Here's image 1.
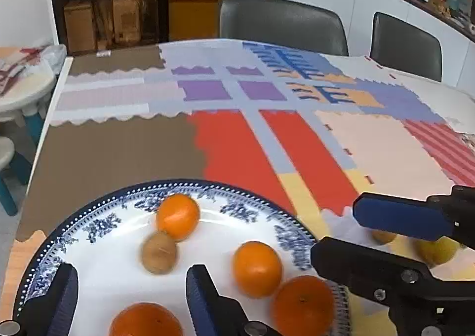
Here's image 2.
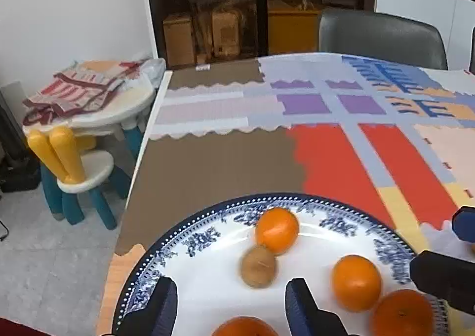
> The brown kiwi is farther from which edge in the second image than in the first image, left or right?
left
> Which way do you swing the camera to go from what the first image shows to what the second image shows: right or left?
left
